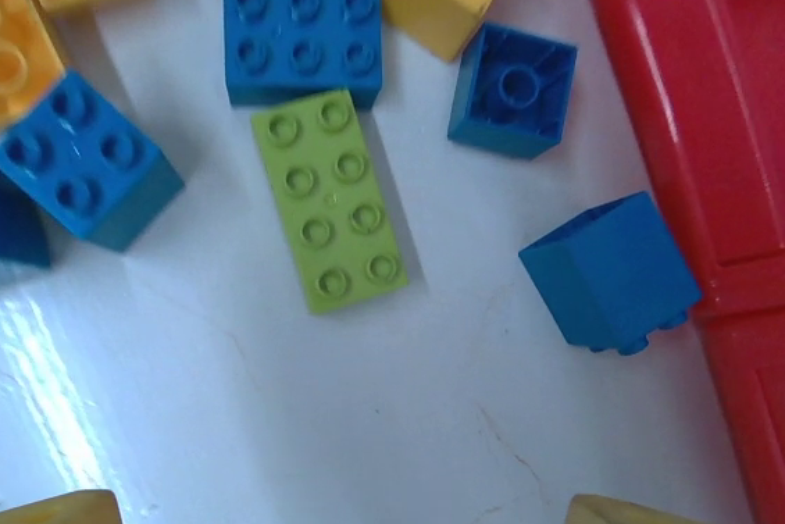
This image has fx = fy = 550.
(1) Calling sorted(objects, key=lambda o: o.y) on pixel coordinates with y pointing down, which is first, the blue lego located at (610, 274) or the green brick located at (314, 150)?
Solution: The green brick.
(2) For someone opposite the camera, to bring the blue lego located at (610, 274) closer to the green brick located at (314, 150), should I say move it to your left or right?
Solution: Right.
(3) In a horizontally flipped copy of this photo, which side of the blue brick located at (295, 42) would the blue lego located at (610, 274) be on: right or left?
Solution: Left.
